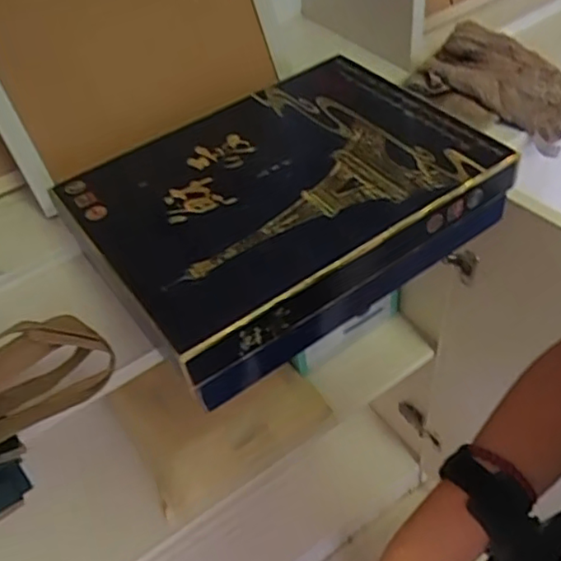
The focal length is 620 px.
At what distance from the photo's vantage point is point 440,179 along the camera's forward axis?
0.559 m

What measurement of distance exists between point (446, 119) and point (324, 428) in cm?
52.6

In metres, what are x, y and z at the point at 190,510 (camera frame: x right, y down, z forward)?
(-0.126, 0.323, 0.871)

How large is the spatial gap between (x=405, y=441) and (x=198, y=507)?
57.9 centimetres

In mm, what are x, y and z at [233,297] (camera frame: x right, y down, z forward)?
(-40, 15, 528)

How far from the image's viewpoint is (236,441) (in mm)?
895

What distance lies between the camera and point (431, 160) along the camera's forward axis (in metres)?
0.584

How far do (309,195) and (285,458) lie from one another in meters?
0.496

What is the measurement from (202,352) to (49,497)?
45.4 centimetres

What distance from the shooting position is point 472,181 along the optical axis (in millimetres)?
559

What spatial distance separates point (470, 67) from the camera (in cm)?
76.6

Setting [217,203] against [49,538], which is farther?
[49,538]

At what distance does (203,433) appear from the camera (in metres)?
0.876

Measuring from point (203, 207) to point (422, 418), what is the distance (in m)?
0.807

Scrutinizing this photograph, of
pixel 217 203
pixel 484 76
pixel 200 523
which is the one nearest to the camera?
pixel 217 203

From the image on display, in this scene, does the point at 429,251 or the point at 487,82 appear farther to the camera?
the point at 487,82

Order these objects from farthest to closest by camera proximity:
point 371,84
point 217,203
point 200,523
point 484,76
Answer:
point 200,523 > point 484,76 > point 371,84 > point 217,203

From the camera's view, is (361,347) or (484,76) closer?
(484,76)

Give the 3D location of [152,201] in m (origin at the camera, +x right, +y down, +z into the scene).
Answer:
(-0.122, -0.076, 0.602)

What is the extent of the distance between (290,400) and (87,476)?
29.7 centimetres

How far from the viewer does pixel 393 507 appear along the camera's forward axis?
1.355 m

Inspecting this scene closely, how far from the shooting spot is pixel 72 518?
803mm

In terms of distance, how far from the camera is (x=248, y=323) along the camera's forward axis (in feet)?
1.590
